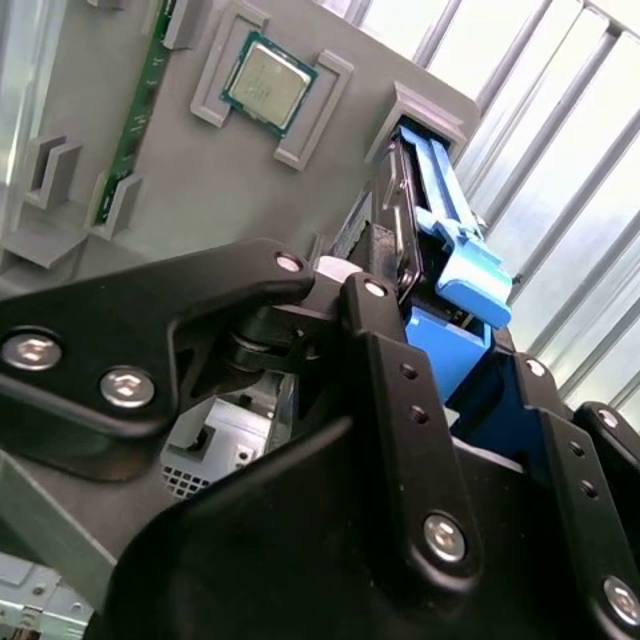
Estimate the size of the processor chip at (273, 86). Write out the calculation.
Real size ≈ 3.6 cm
Endpoints: (236, 64), (301, 104)
Size in the image = √((301 - 236)² + (104 - 64)²) = 76 px
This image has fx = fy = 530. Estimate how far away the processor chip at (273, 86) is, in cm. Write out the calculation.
Depth = focal length × real size / size in the image = 530 × 3.6 / 76 = 25.1 cm
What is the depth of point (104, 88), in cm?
27.4
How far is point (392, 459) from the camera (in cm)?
7.1
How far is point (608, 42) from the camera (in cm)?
27.1
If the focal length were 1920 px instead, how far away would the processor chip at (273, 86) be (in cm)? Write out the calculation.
Depth = focal length × real size / size in the image = 1920 × 3.6 / 76 = 90.9 cm
